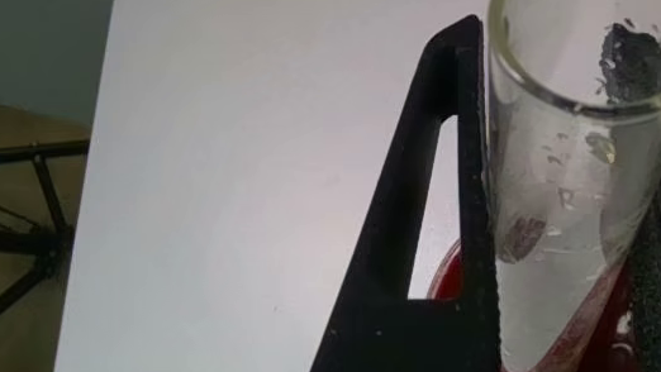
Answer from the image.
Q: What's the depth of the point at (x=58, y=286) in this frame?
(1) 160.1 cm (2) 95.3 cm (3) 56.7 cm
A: (1) 160.1 cm
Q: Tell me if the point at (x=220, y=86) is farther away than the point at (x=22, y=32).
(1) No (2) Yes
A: (1) No
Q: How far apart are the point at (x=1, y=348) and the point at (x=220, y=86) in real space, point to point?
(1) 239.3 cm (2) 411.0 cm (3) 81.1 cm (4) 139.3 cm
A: (4) 139.3 cm
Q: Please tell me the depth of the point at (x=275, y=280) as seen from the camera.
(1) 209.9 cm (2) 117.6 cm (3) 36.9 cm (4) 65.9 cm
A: (3) 36.9 cm
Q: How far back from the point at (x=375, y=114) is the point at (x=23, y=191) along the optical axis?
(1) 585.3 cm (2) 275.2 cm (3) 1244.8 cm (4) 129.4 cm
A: (4) 129.4 cm
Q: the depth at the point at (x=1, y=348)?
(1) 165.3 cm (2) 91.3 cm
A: (1) 165.3 cm
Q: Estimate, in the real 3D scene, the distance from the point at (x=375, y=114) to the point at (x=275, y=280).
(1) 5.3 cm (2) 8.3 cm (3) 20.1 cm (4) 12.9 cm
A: (2) 8.3 cm
